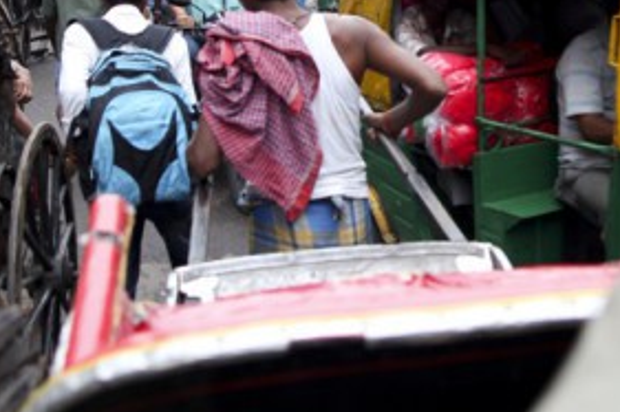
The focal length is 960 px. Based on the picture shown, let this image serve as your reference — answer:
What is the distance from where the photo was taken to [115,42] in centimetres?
427

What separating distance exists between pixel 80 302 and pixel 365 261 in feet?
4.27

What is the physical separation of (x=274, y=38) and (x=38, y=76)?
31.2 ft

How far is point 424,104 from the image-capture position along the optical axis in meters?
3.56

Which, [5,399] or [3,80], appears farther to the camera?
[3,80]

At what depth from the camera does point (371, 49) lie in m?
3.45

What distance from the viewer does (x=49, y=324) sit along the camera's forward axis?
14.2 ft

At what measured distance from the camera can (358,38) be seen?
3.43 meters

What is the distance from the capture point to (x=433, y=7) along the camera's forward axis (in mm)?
5402

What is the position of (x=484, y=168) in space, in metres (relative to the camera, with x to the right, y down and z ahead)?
(0.82, -0.18, 4.48)

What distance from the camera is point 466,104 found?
4.62 metres

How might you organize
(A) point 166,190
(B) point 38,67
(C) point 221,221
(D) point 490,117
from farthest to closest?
(B) point 38,67, (C) point 221,221, (D) point 490,117, (A) point 166,190

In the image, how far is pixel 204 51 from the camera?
3297mm

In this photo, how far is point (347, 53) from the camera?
344 cm

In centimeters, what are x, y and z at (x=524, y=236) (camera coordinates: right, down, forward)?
(102, 14, 457)

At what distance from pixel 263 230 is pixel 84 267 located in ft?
4.70

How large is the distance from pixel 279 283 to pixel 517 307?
1546 mm

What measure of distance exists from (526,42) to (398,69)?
177 cm

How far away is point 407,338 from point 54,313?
3264mm

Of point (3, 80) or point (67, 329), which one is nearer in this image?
point (67, 329)

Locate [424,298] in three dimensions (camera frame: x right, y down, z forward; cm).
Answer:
(20, 16, 168)

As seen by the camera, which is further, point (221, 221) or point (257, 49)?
point (221, 221)

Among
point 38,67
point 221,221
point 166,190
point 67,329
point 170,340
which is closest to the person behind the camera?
point 170,340
